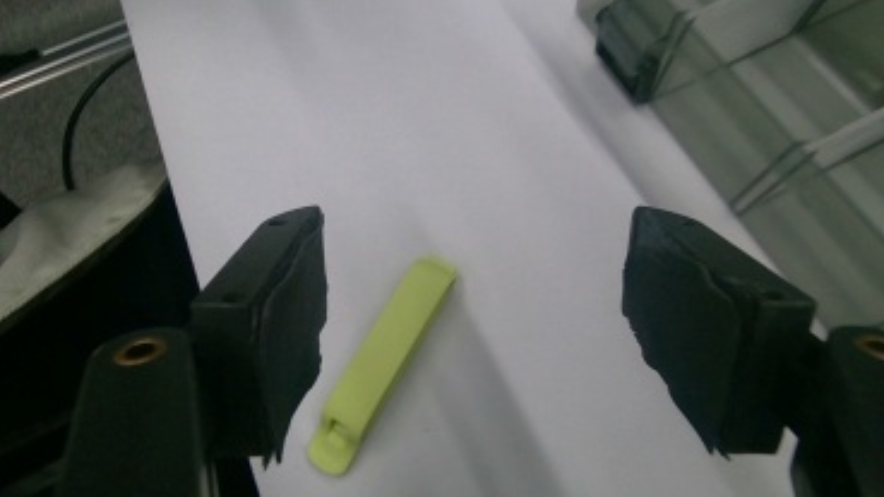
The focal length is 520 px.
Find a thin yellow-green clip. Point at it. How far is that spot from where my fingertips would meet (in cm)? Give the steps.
Where the fingertips would meet: pixel (472, 249), depth ≈ 11.2 cm
Thin yellow-green clip: pixel (363, 390), depth ≈ 14.3 cm
Ahead = object depth - fingertip depth = 14.3 - 11.2 = 3.1 cm
Right of the fingertips ≈ -2.7 cm
Down from the fingertips ≈ 4.1 cm
Distance = sqrt(ahead^2 + right^2 + down^2) = sqrt(3.1^2 + (-2.7)^2 + 4.1^2) = 5.8 cm
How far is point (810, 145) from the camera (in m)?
0.13
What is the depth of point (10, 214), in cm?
38.3
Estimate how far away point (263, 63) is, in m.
0.21
